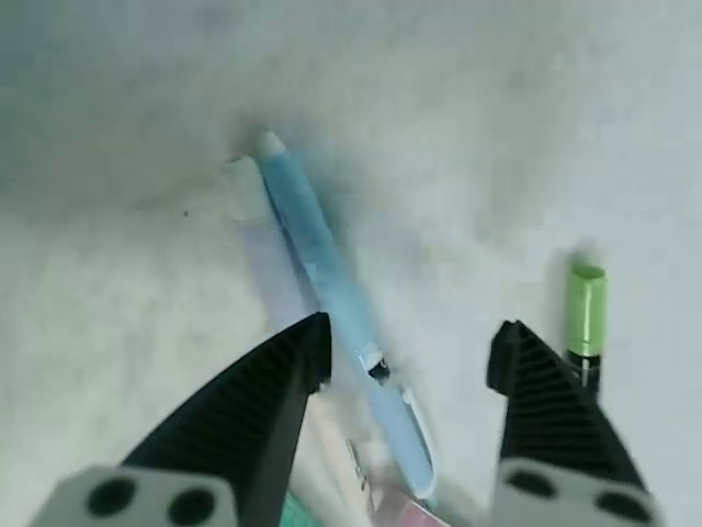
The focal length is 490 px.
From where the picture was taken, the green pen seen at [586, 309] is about 15 cm away.
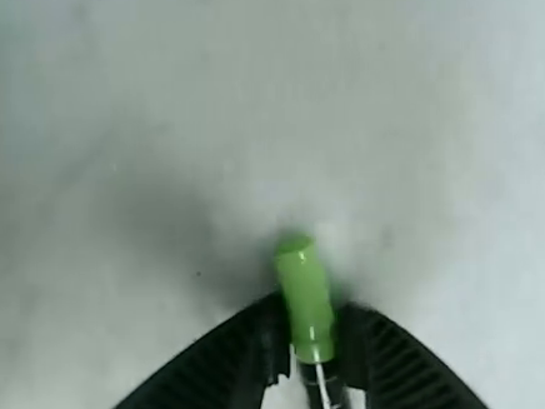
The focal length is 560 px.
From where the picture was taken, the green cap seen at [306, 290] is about 13 cm away.
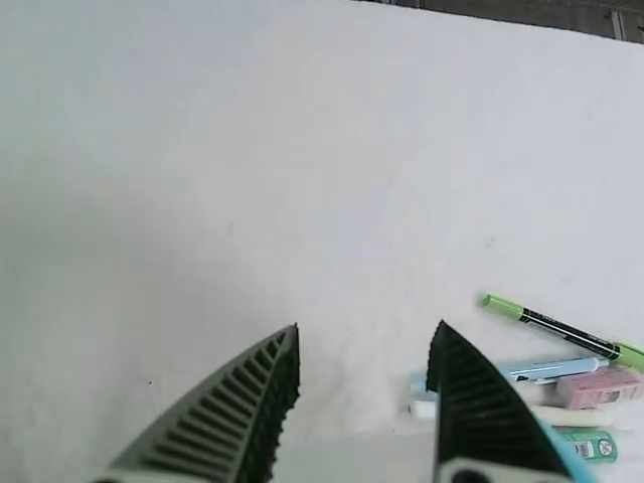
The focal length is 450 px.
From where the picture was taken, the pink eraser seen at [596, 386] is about 30 cm away.
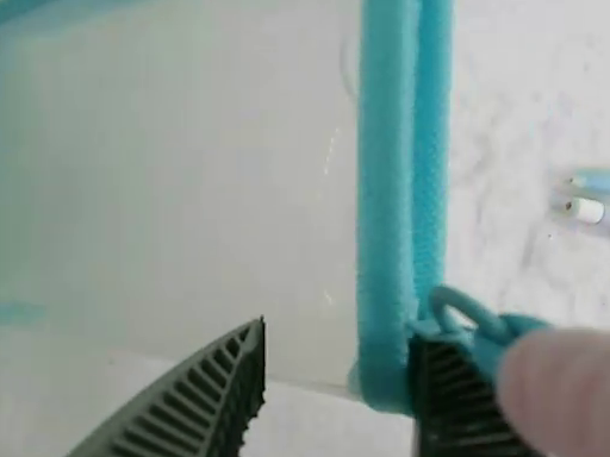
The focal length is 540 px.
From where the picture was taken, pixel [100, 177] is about 23 cm away.
